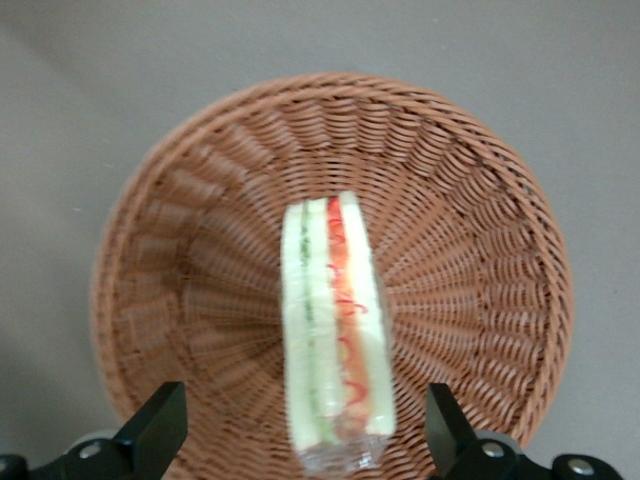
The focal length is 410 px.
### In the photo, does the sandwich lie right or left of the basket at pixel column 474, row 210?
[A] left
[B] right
A

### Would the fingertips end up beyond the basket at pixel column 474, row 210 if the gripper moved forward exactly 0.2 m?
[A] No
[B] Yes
B

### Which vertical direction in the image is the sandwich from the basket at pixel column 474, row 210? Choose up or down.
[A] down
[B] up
A

